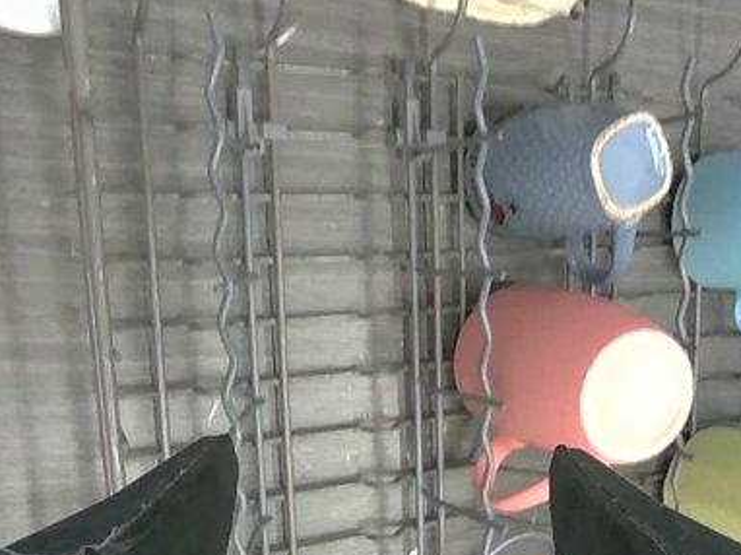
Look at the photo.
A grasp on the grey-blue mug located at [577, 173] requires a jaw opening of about 8.5 cm.
